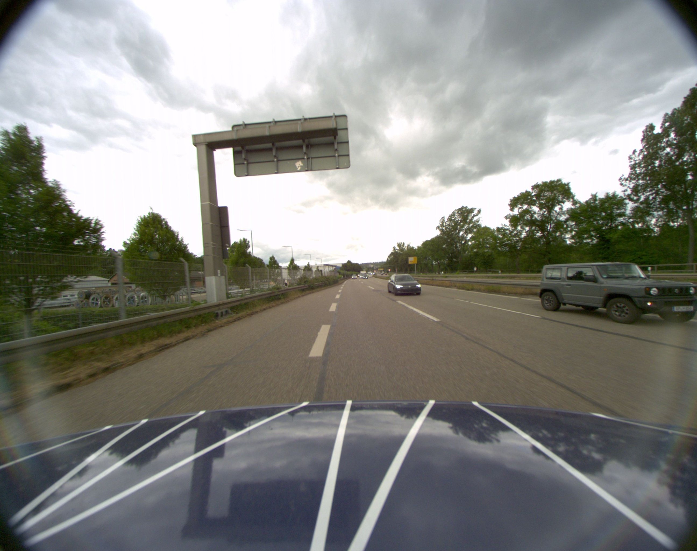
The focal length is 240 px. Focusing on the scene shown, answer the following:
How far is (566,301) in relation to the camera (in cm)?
808

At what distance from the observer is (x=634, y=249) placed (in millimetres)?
27890

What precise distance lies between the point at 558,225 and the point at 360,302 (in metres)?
40.8

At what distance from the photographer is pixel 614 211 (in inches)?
1138

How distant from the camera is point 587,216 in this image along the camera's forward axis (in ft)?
101

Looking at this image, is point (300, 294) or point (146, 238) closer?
point (146, 238)

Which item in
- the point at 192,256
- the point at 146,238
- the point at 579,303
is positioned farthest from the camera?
the point at 192,256

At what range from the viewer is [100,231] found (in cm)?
821

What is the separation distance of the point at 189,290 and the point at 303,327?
4.42 metres

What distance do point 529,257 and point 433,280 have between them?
2674 centimetres

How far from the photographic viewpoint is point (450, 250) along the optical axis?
67.2 meters

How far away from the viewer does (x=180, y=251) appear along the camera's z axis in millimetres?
15835

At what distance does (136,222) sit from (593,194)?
46.7 metres

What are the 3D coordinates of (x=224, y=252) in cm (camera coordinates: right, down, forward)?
(-479, -99, 938)

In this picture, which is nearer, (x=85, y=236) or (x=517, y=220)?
(x=85, y=236)

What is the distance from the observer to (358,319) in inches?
355

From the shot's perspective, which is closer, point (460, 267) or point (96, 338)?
point (96, 338)

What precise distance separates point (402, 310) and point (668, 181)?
34357mm

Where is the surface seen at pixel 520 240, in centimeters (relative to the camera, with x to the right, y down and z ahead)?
(3043, -669, 4364)

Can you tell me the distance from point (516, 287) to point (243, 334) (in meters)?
11.3

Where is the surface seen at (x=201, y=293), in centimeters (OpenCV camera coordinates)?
(-566, 59, 935)

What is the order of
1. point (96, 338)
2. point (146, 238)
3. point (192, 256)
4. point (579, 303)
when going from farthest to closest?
point (192, 256), point (146, 238), point (579, 303), point (96, 338)

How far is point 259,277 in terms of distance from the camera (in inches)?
583
